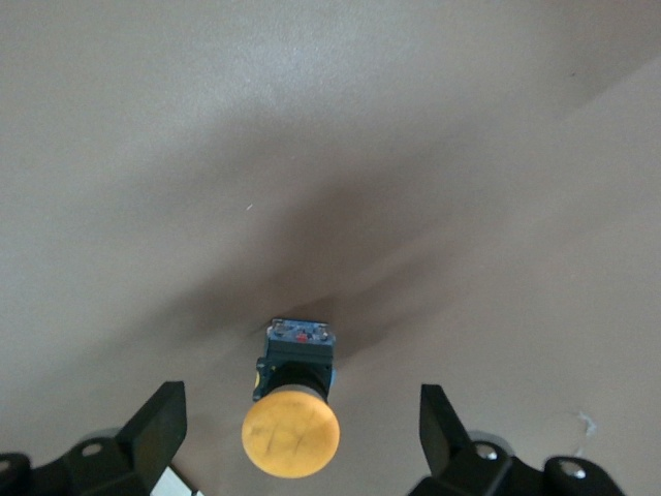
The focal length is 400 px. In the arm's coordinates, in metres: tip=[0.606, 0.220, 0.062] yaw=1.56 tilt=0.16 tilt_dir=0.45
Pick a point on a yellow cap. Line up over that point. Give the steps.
Yellow cap: pixel (290, 433)
Going straight down, the gripper lands at: (306, 395)
Error right in the image ≈ -0.007 m
Error up in the image ≈ -0.007 m
Image right, in the arm's axes = (cos(yaw), sin(yaw)) = (cos(1.56), sin(1.56)) = (0.011, 1.000)
Image up, in the arm's axes = (-sin(yaw), cos(yaw)) = (-1.000, 0.011)
Move = error right × image right + error up × image up = -0.007 × (0.011, 1.000) + (-0.007) × (-1.000, 0.011) = (0.007, -0.007) m
Goal = tip + move = (0.606, 0.220) + (0.007, -0.007) = (0.613, 0.213) m
Distance to move = √(0.007² + (-0.007)²) = 0.010 m
Lined up to begin with (within 0.02 m)? 0.010 < 0.02, so yes
